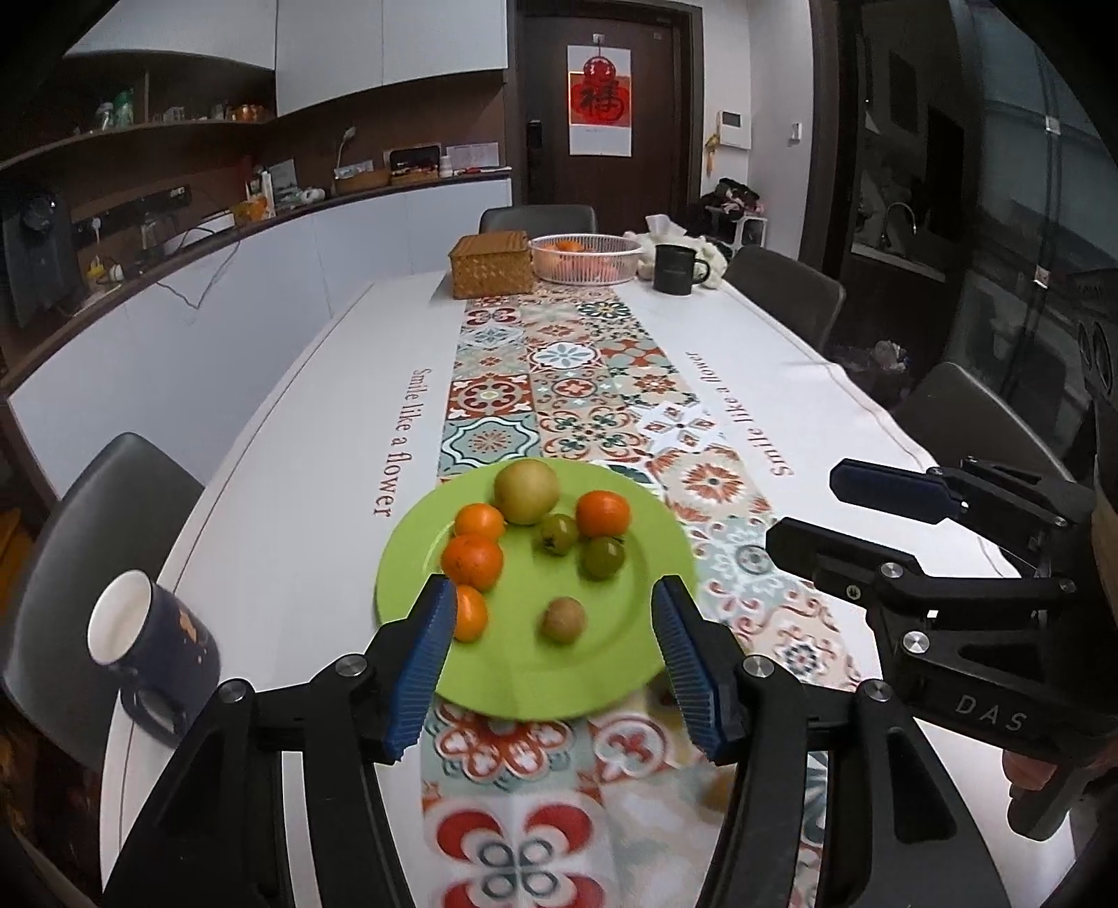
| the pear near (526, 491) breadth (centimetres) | 4.9 |
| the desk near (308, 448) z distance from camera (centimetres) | 42.8 |
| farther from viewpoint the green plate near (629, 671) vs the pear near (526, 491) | pear |
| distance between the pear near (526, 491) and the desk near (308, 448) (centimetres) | 28.8 |
